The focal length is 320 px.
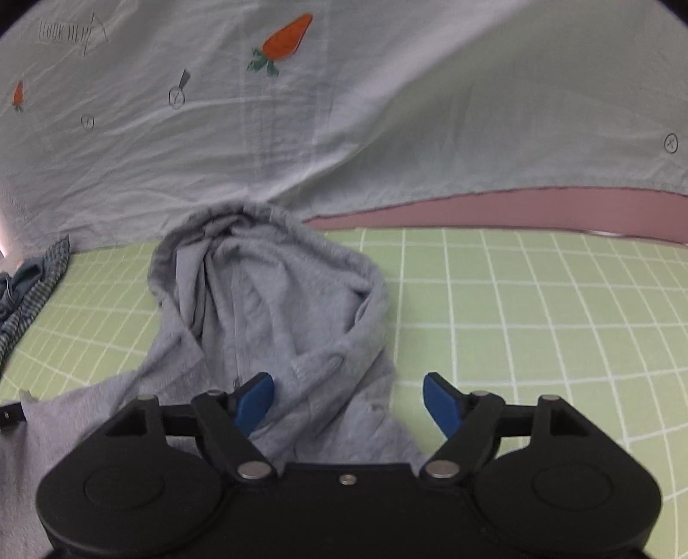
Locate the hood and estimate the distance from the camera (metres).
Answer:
(274, 301), 0.228 metres

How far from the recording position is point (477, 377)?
0.598ft

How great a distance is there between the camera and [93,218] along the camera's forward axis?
39.8cm

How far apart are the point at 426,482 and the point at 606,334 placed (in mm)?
219

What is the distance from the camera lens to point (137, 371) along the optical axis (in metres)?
0.166

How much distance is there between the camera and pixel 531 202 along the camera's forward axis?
0.277 meters

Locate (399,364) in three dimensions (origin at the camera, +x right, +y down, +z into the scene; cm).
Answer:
(3.0, 4.1, 19.8)

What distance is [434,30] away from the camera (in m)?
0.181

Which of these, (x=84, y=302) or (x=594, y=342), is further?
(x=84, y=302)

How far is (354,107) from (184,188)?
23.4 centimetres

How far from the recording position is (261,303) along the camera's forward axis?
231 mm

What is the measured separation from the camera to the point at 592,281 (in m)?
0.223

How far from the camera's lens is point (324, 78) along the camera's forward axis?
0.232 metres

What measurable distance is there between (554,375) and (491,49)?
0.255 metres

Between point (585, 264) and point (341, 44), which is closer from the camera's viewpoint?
point (341, 44)

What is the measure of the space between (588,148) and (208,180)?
0.421 meters

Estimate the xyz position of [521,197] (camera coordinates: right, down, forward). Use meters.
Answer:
(0.170, -0.102, 0.277)

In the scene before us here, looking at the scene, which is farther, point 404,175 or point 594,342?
point 404,175
